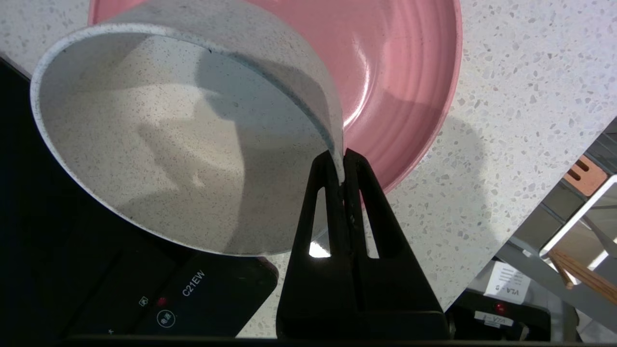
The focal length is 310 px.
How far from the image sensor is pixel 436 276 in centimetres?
19.8

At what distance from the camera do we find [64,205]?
0.658 ft

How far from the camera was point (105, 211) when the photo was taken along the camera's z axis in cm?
20.0

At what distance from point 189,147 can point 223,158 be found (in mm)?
20

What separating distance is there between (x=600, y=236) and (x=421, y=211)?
0.450 meters

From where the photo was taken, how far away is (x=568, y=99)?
0.181 m

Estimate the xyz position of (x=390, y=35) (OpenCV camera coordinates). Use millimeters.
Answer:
(46, -77, 174)

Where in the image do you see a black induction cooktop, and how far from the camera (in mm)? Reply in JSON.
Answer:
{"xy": [96, 289], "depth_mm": 207}

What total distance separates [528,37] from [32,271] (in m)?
0.340

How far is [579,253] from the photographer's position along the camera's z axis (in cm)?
46.2

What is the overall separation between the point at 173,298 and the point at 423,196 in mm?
173

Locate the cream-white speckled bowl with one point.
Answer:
[169,144]

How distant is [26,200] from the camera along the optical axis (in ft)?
0.660

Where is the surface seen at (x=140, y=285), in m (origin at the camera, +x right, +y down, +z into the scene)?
(-0.109, 0.072, 0.205)

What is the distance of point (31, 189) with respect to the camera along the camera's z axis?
0.657 ft

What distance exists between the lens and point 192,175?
18.4 centimetres

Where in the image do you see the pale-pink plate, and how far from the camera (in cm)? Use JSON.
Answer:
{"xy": [395, 72], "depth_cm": 17.7}
